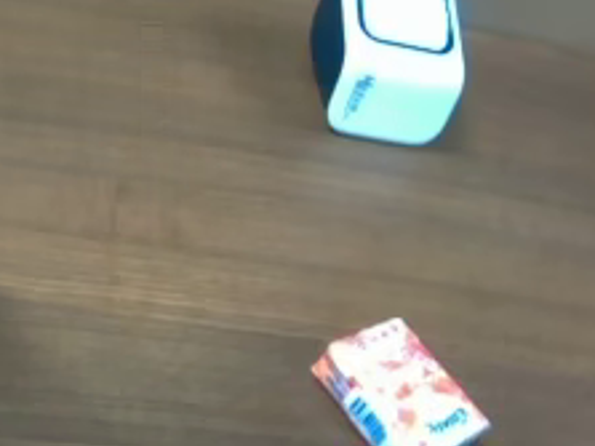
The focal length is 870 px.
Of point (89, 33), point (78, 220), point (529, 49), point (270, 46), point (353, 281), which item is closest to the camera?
point (78, 220)

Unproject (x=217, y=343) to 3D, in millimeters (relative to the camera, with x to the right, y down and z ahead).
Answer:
(-43, 63, 456)

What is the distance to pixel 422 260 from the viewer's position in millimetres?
568

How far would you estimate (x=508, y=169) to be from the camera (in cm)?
67.7

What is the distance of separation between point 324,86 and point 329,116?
1.21 inches

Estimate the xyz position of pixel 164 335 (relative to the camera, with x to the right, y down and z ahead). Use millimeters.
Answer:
(-70, 58, 446)

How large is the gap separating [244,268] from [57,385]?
0.468 feet

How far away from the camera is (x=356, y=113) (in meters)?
0.626

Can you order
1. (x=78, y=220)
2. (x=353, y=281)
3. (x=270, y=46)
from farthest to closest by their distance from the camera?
(x=270, y=46) → (x=353, y=281) → (x=78, y=220)

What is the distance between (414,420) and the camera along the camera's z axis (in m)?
0.432

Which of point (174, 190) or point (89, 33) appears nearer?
point (174, 190)

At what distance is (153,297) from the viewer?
463mm

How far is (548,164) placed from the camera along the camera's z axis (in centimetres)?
70.1

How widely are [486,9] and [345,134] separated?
25.2 cm

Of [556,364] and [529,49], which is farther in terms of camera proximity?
[529,49]

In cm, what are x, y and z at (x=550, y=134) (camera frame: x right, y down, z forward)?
(19.1, -6.7, 73.2)

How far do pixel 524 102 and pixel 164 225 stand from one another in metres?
0.371

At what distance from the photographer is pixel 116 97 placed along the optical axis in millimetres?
576

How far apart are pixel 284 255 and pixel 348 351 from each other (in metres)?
0.092

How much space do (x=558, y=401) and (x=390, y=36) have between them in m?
0.261

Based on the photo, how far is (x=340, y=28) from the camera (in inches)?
24.64

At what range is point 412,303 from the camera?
1.757 feet

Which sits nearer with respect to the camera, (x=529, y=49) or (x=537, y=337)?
(x=537, y=337)
